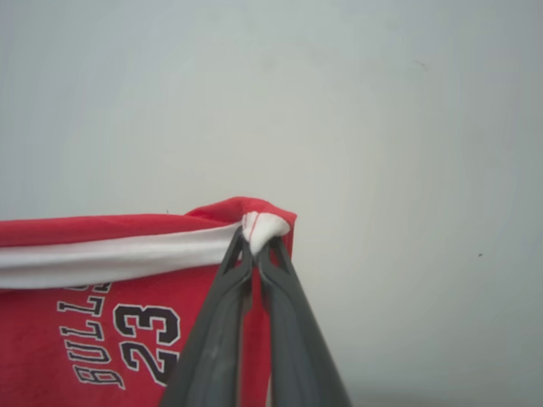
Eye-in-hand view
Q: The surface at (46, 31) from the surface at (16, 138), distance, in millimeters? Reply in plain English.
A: Straight-line distance, the surface at (46, 31) to the surface at (16, 138): 207 millimeters.
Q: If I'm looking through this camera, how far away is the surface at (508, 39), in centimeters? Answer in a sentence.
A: The estimated depth of the surface at (508, 39) from the camera is 40.4 centimeters.
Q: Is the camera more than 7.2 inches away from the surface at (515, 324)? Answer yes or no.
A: yes
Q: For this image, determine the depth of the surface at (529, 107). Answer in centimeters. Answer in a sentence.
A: The camera sees the surface at (529, 107) at a depth of 40.8 centimeters.
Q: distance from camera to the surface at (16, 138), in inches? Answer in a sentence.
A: The camera is separated from the surface at (16, 138) by 21.0 inches.
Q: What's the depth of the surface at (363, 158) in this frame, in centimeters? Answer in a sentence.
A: The surface at (363, 158) appears at a camera distance of 45.8 centimeters.
